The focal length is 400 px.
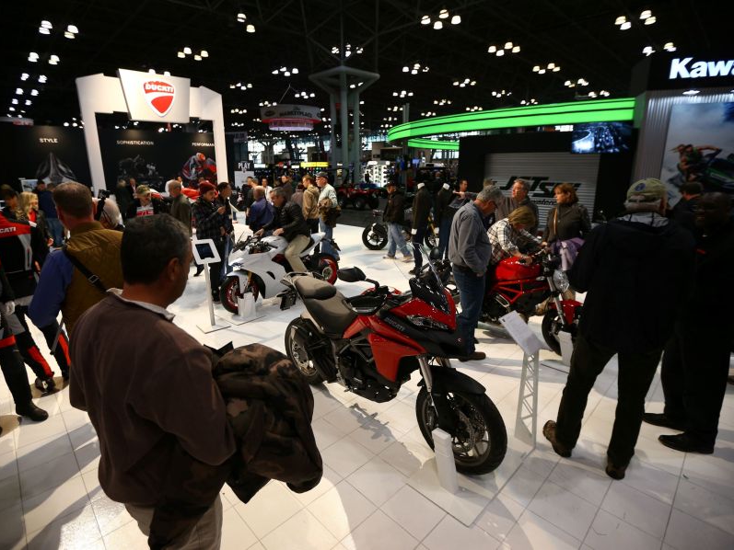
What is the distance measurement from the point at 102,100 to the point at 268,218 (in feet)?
27.5

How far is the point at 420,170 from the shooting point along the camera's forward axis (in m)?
17.4

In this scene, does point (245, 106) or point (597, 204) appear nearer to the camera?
point (597, 204)

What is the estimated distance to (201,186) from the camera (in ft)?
16.4

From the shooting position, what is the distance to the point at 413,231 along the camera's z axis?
7357 mm

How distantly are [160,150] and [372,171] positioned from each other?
1194cm

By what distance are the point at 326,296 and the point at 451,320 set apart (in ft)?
3.08

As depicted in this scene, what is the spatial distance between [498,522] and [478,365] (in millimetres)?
1722

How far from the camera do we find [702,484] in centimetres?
225

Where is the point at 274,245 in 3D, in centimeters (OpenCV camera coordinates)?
(-114, -37, 495)

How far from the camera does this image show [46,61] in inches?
612

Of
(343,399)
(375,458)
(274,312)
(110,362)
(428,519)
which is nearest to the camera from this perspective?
(110,362)

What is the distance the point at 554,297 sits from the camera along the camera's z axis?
11.7 ft

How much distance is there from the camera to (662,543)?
1907mm

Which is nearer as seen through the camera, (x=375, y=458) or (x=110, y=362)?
(x=110, y=362)

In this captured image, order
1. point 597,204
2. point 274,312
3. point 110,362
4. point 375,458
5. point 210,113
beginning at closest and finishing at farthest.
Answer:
point 110,362 < point 375,458 < point 274,312 < point 597,204 < point 210,113

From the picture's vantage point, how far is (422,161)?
1239 inches

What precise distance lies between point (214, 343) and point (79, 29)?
15458mm

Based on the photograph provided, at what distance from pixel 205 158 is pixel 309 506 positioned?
14.2m

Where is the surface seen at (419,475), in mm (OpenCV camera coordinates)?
(308, 1178, 2347)

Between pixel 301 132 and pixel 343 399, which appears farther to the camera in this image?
pixel 301 132

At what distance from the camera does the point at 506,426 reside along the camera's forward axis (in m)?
2.78

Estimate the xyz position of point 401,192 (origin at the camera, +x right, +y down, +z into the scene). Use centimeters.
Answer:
(59, -139, 674)
